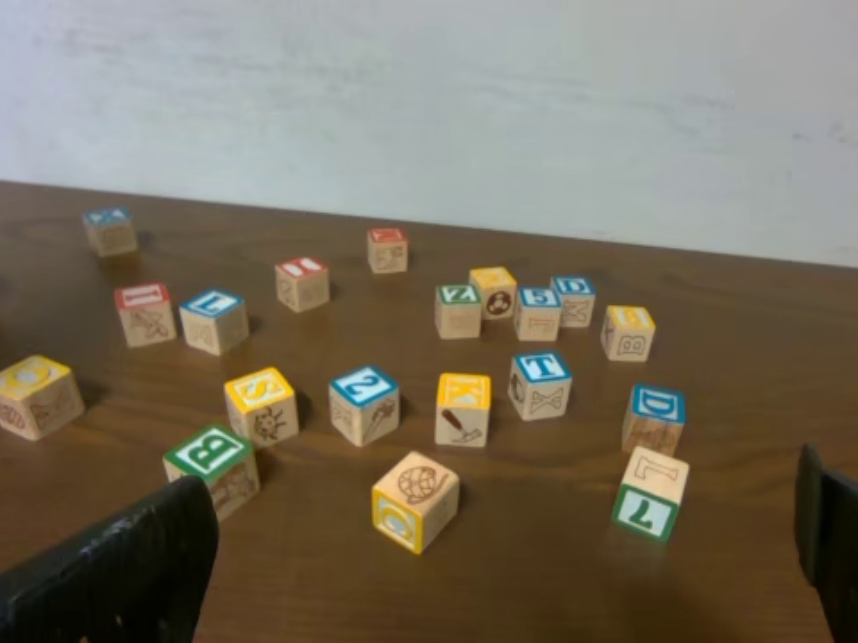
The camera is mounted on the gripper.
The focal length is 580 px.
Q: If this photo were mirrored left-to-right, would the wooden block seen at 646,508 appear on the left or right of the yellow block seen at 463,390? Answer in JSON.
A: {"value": "left"}
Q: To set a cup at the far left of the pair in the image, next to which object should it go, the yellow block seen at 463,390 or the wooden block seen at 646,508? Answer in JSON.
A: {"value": "the yellow block"}
